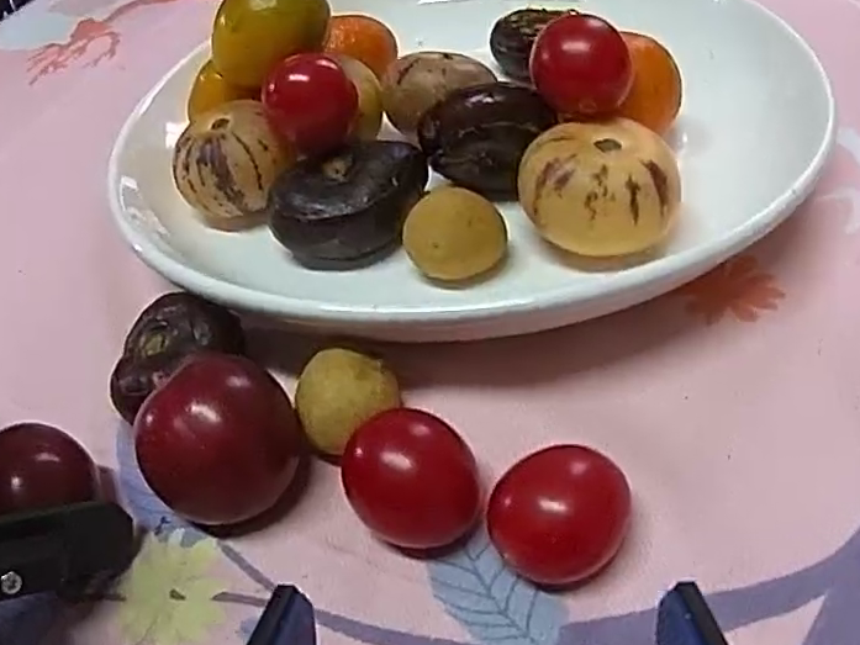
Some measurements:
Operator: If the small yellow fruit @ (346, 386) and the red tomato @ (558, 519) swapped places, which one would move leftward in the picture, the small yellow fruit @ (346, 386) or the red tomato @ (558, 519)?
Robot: The red tomato
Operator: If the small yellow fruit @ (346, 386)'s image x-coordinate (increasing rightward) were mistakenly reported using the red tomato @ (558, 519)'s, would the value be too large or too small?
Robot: Too large
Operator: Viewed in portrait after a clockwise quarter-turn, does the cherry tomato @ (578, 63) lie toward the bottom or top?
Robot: Bottom
